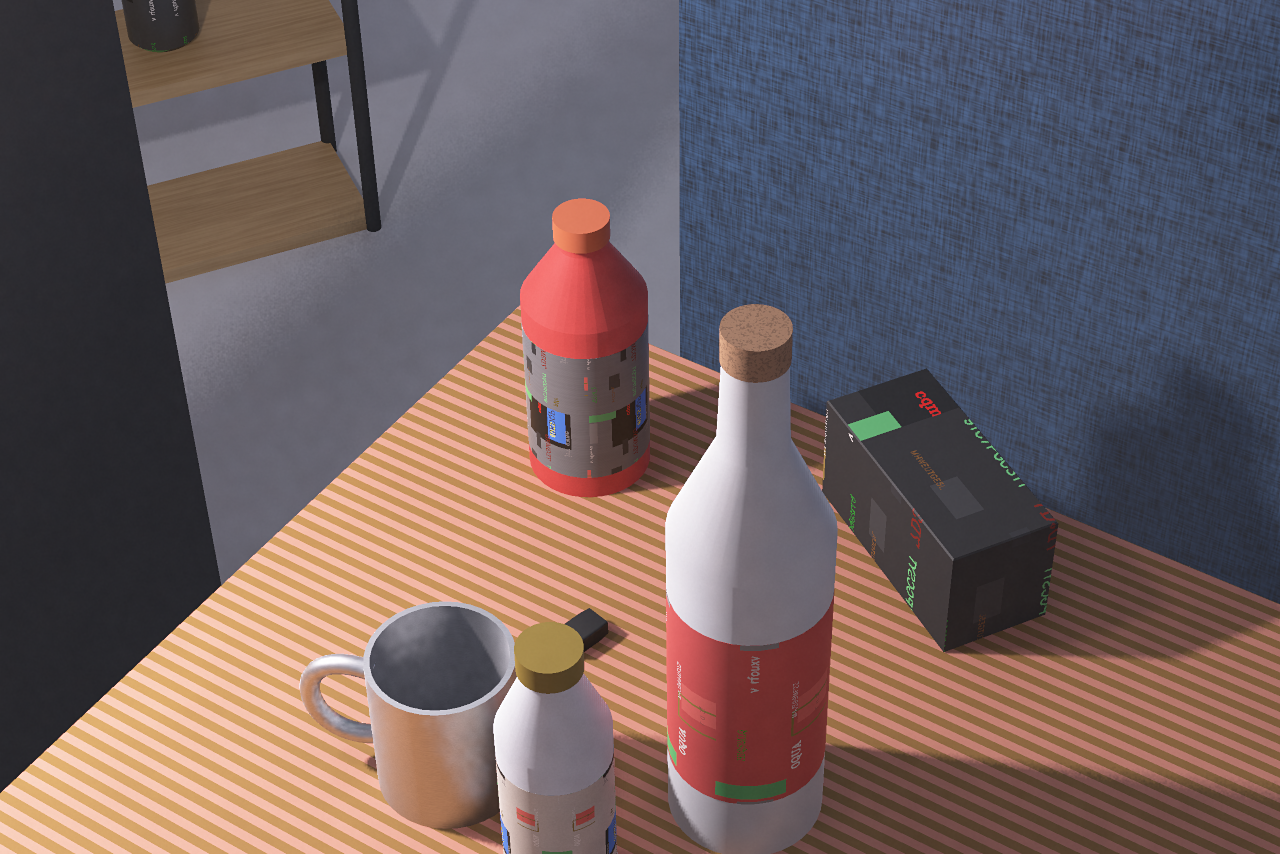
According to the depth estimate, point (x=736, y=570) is 1.05 m from the camera.
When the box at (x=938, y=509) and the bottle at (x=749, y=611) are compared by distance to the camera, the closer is the bottle.
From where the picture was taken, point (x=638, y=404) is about 1.34 m away.
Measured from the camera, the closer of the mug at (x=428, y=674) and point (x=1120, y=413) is the mug at (x=428, y=674).
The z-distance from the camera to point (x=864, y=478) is 1.30 m.
